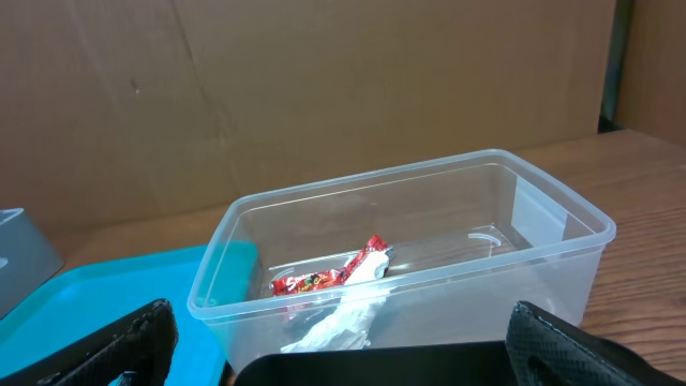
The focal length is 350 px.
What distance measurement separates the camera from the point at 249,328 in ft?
0.82

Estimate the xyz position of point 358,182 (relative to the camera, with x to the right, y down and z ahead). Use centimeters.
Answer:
(2.1, -1.0, 39.6)

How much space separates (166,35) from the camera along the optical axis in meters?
0.51

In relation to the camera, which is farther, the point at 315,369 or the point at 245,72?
the point at 245,72

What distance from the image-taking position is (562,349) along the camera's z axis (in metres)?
0.07

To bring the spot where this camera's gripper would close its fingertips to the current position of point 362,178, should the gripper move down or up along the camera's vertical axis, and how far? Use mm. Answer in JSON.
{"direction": "up", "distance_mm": 50}

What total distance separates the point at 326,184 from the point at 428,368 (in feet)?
0.70

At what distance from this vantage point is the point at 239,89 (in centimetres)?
55.1

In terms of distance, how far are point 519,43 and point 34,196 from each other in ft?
2.84

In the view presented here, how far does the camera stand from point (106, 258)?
0.53 meters

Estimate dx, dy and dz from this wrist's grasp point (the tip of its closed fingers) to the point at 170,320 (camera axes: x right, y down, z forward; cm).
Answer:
(-4.6, 0.0, 0.0)

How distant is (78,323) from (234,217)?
9.06 inches

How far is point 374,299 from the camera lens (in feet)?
0.79

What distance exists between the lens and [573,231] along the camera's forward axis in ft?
0.92

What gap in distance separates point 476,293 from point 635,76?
57.6 cm

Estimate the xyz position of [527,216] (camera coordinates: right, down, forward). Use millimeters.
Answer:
(189, 25, 348)

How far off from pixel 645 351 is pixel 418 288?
0.586 feet

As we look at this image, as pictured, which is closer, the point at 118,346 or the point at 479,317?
the point at 118,346

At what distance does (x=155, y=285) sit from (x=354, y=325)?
30.7 cm

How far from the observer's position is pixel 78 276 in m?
0.48

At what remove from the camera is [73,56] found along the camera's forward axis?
515 millimetres

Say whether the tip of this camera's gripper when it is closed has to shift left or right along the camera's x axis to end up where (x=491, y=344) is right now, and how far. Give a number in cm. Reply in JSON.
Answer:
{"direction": "right", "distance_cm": 10.4}

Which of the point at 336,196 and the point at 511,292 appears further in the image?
the point at 336,196

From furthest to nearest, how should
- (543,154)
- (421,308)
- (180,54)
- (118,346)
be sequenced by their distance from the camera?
(543,154) → (180,54) → (421,308) → (118,346)

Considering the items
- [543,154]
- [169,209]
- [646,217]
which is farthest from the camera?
[169,209]

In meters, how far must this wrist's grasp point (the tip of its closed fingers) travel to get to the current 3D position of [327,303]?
0.15

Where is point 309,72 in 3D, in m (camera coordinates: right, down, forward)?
(-0.048, -0.188, 0.547)
